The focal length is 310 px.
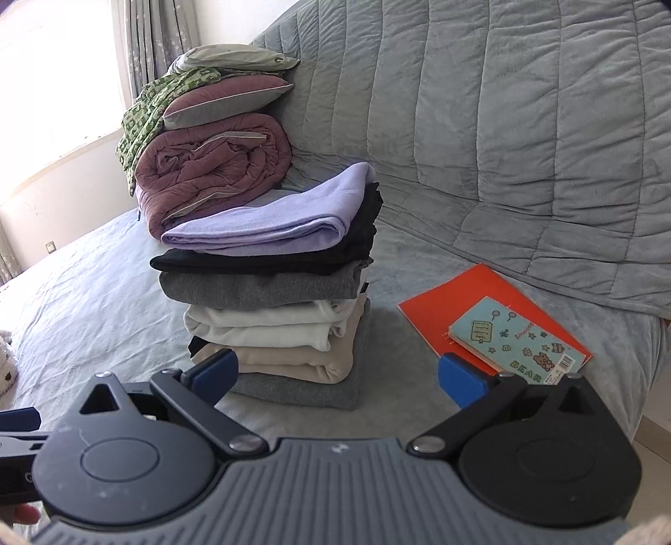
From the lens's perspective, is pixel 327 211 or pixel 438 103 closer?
pixel 327 211

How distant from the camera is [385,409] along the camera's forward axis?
30.7 centimetres

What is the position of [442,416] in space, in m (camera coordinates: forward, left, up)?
(0.284, -0.107, -0.140)

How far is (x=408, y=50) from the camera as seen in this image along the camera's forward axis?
0.503 meters

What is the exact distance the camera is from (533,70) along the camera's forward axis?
31.9 cm

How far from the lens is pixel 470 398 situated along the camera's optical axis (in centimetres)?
9.8

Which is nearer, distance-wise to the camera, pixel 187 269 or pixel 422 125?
pixel 187 269

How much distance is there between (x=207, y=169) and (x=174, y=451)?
3.092ft

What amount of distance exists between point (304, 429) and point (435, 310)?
23.0 centimetres

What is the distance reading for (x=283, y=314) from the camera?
0.911 ft

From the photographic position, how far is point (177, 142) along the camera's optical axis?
2.550 ft

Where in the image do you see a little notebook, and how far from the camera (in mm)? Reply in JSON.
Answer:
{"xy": [516, 340], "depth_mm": 324}

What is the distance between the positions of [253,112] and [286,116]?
0.109 meters

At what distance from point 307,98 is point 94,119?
85.70 inches

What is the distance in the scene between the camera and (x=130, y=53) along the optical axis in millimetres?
1417

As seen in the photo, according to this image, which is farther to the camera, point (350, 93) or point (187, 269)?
point (350, 93)

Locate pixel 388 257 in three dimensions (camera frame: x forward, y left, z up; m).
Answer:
(0.530, -0.088, 0.036)

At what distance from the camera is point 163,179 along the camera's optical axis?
79.4 centimetres
